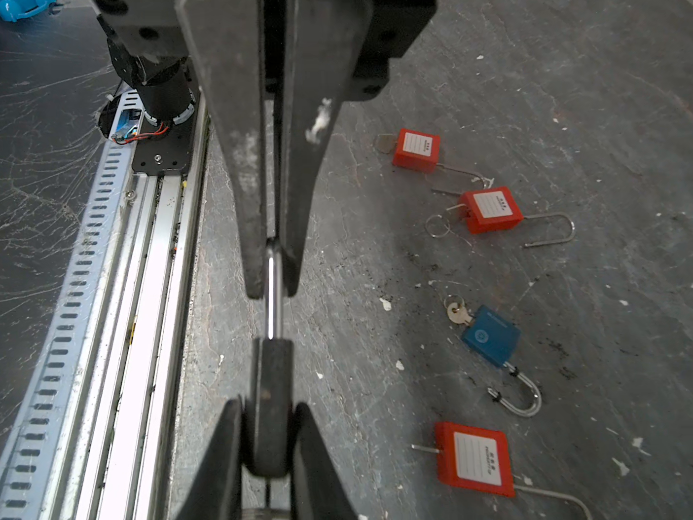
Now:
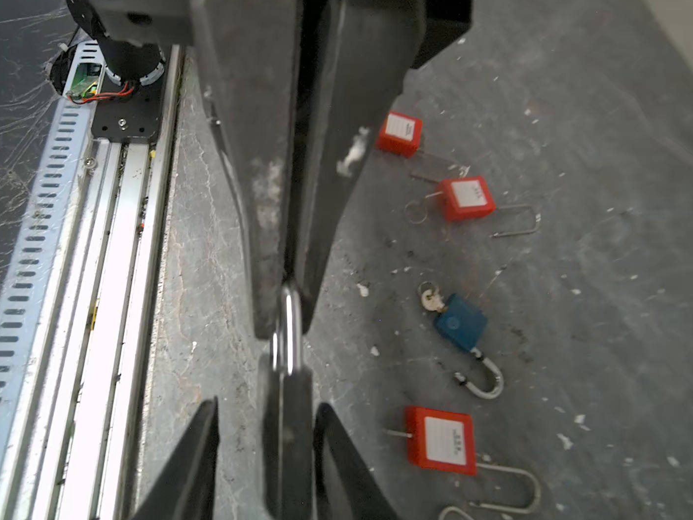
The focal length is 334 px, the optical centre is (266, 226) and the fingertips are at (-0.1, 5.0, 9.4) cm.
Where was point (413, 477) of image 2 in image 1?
[445, 497]
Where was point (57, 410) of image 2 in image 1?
[99, 417]
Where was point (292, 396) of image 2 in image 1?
[270, 359]
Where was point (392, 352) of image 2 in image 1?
[418, 366]
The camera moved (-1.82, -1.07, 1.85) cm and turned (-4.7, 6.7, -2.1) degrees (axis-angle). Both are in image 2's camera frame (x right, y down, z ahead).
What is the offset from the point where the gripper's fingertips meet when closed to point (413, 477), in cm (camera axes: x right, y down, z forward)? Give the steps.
Same point in image 1: (445, 497)
Lens distortion: small
Without the rotation = (445, 497) rotated by (4.7, -6.7, 2.1) degrees = (381, 448)
Shift in x = 381 - 413 = -32 px
Pixels from centre = 381 - 266 = 115 px
Depth = (focal length × move right - pixels from centre × move ahead) / shift = (334 × (-1.82) - 115 × 1.85) / (-32) = (-607.88 - 212.75) / (-32) = -820.63 / (-32) = 25.6 cm
Right of the camera ≈ 11.4 cm
Down from the camera ≈ 18.0 cm
From the fingertips = (right, down, depth) - fingertips = (11.4, 18.0, 25.6) - (-0.1, 5.0, 9.4) = (11.5, 13.0, 16.2) cm
Between the fingers? no
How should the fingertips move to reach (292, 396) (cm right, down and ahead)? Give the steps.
Same point in image 1: (270, 359)
Lens distortion: small
Without the rotation = (270, 359) rotated by (4.7, -6.7, 2.1) degrees = (227, 328)
Shift in y = 328 - 396 = -68 px
Pixels from centre = 328 - 226 = 102 px
Depth = (focal length × move down - pixels from centre × move ahead) / shift = (334 × (-1.07) - 102 × 1.85) / (-68) = (-357.38 - 188.7) / (-68) = -546.08 / (-68) = 8.0 cm
Right of the camera ≈ 0.6 cm
Down from the camera ≈ 3.8 cm
From the fingertips = (right, down, depth) - fingertips = (0.6, 3.8, 8.0) - (-0.1, 5.0, 9.4) = (0.7, -1.2, -1.4) cm
Between the fingers? maybe
